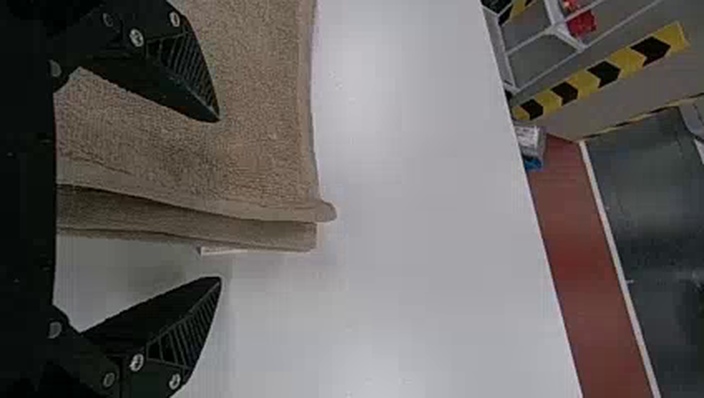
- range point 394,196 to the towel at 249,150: 12.3 centimeters
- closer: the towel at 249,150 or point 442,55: the towel at 249,150
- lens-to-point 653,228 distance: 310.8 centimeters
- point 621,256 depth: 257.4 centimeters
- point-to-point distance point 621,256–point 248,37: 310.2 centimeters
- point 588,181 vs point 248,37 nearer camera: point 248,37
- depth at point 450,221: 32.5 centimeters
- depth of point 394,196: 29.5 centimeters
